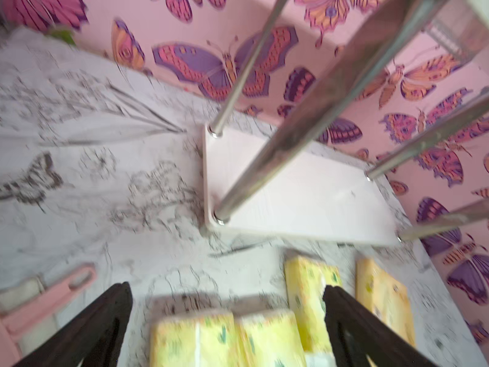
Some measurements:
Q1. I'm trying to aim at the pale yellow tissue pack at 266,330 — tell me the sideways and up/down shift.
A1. Jog 53 millimetres to the right and 208 millimetres down.

